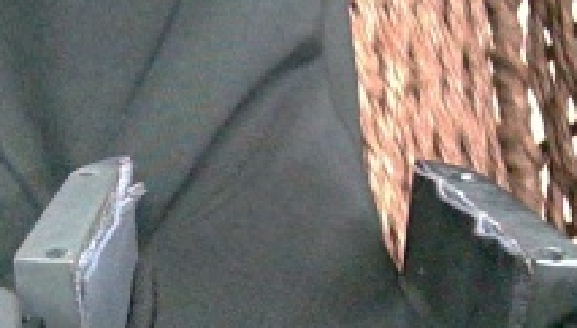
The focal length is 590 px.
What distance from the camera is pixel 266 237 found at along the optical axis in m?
0.145

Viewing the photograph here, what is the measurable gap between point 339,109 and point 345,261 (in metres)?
0.044

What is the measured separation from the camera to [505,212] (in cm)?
9.0

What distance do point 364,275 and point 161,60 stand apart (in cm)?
7.4

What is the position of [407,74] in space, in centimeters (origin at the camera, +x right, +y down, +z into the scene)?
(3.5, -2.6, 18.4)

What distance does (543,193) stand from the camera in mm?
191

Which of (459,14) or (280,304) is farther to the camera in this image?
(459,14)

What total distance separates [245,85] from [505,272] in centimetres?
9.0

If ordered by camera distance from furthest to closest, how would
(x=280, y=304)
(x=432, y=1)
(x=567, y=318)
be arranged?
1. (x=432, y=1)
2. (x=280, y=304)
3. (x=567, y=318)

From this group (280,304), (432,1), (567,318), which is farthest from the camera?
(432,1)

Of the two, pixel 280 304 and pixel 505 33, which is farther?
pixel 505 33

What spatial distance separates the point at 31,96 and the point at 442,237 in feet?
0.311

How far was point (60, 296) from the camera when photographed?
0.070m

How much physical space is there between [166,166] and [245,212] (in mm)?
23

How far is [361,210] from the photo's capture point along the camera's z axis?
0.155 meters

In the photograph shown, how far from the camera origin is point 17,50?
0.437 ft

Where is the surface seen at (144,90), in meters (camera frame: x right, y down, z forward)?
(-0.036, -0.018, 0.145)

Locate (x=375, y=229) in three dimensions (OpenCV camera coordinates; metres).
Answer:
(0.022, 0.017, 0.155)

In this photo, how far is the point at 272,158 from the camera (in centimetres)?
15.4

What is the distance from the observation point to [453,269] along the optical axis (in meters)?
0.094

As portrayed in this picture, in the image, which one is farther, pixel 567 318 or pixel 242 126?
pixel 242 126

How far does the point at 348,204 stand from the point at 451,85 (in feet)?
0.195

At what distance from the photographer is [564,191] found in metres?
0.188
